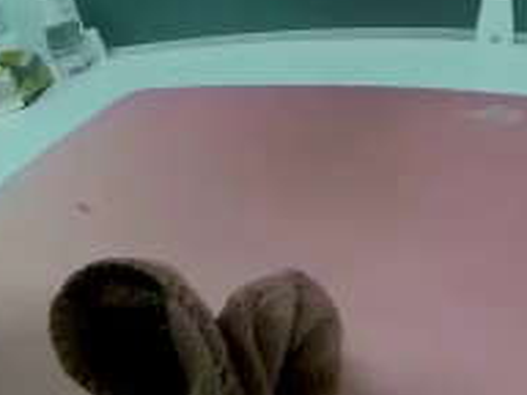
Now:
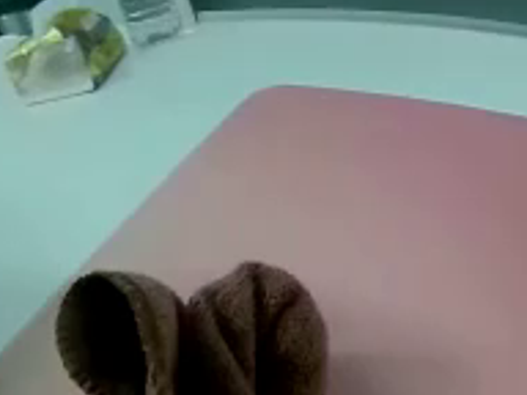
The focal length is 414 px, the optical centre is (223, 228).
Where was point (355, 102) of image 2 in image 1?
[187, 93]
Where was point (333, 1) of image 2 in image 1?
[202, 32]
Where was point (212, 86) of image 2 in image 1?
[103, 96]
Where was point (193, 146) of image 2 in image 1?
[77, 129]
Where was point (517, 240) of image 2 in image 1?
[247, 145]
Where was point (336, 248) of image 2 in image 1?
[136, 162]
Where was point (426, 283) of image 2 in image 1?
[179, 170]
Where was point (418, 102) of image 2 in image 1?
[229, 87]
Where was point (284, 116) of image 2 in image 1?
[138, 106]
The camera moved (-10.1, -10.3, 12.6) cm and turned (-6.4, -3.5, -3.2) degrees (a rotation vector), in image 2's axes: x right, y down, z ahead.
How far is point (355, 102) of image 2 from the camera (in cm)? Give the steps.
In image 1: (187, 93)
Lens distortion: too large to triangulate
Estimated depth ≈ 29.3 cm
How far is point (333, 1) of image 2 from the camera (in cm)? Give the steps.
In image 1: (202, 32)
Lens distortion: too large to triangulate
Estimated depth ≈ 41.9 cm
